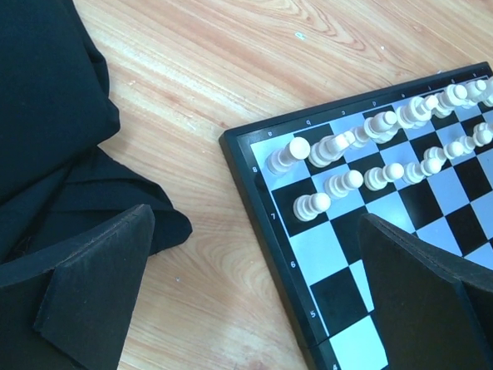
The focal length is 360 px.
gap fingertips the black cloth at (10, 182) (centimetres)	11.4
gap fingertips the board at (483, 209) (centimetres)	22.6
